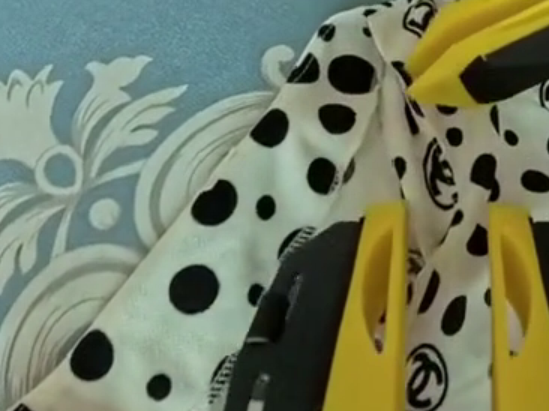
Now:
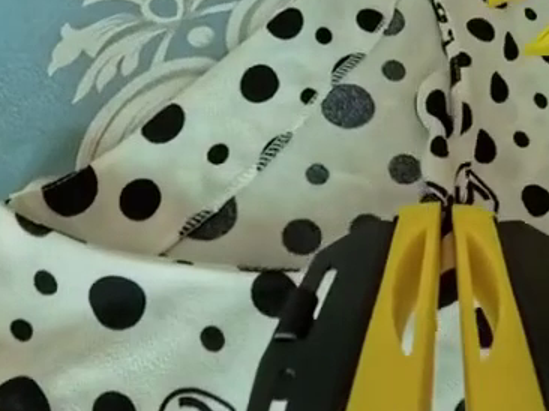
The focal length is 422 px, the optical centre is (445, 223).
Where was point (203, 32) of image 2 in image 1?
[107, 207]
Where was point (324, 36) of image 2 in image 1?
[266, 209]
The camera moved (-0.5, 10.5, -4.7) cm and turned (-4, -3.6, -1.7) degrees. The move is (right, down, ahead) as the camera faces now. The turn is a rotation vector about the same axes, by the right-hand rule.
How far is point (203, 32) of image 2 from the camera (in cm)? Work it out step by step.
Match in image 1: (107, 207)
Lens distortion: too large to triangulate
Depth ≈ 24.8 cm
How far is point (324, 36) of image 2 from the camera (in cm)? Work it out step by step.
Match in image 1: (266, 209)
Lens distortion: too large to triangulate
Depth ≈ 27.9 cm
